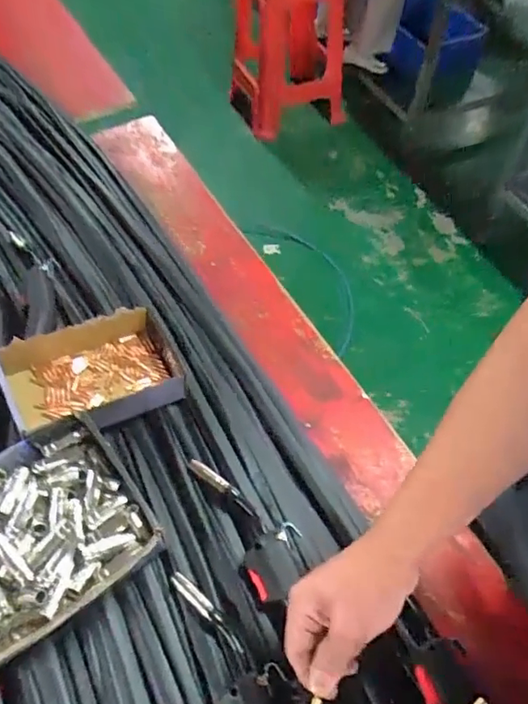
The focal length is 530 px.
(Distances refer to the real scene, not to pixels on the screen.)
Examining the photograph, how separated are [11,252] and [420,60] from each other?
2.322 meters

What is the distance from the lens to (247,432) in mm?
682

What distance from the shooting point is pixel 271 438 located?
68.7 centimetres

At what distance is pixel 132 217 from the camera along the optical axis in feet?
3.036

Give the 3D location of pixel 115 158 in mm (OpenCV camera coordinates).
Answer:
(-287, -365, 1052)

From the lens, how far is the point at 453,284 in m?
1.912

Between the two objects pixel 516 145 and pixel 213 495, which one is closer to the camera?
pixel 213 495

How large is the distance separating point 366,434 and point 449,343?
113.9 cm

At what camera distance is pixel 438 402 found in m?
1.584

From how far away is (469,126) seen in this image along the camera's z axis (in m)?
2.323

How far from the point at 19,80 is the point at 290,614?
1.259 m

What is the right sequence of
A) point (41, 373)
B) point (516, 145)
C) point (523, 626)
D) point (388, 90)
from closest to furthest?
point (523, 626) < point (41, 373) < point (516, 145) < point (388, 90)

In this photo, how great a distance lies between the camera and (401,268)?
191.7 cm

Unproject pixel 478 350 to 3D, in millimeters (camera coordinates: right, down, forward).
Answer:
(672, 3, 1709)

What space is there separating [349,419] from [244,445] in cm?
15.0

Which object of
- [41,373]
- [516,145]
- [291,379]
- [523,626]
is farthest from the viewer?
[516,145]

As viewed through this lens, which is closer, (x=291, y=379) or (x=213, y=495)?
(x=213, y=495)

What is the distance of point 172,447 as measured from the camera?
63.9 centimetres

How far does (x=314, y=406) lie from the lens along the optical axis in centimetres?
72.3

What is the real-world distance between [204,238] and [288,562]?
0.560 metres

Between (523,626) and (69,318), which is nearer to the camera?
(523,626)

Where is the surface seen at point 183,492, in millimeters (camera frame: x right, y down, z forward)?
(-94, 166, 609)

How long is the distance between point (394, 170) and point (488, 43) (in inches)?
22.37
